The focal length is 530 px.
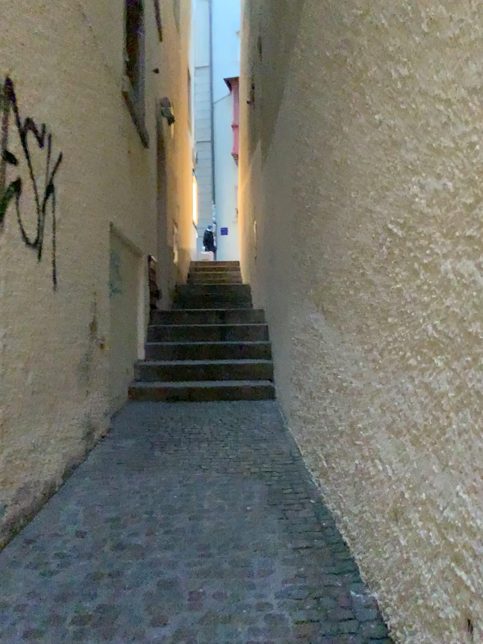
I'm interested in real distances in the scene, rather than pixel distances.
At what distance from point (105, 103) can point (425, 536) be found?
12.0ft

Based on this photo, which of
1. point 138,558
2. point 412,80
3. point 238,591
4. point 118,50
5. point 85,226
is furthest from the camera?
point 118,50

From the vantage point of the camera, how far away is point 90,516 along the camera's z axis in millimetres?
2287

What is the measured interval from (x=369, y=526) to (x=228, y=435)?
210 centimetres

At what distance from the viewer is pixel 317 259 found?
97.0 inches

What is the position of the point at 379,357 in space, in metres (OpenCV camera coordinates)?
(0.39, 0.12, 1.50)

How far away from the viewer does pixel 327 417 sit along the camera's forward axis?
2.27m

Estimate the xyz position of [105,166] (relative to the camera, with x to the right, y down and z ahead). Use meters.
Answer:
(-0.99, -1.10, 3.93)

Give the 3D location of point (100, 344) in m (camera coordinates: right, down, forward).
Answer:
(-1.01, 0.21, 3.86)

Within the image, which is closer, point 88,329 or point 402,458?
point 402,458

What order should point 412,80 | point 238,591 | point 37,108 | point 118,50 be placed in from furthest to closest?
1. point 118,50
2. point 37,108
3. point 238,591
4. point 412,80

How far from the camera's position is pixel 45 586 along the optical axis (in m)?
1.74

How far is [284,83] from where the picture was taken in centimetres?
364

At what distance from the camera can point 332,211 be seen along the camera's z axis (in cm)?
214

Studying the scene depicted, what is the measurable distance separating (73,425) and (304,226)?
1.71 metres

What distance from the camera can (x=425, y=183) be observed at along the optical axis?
118 centimetres

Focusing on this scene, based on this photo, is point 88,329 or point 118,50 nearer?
point 88,329

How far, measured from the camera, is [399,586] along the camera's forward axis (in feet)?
4.29

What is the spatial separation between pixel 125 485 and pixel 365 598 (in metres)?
1.42

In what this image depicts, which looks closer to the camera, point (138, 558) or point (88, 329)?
point (138, 558)

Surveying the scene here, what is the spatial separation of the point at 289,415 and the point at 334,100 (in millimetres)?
2257

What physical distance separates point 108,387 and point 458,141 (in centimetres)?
356

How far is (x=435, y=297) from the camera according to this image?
3.75 ft
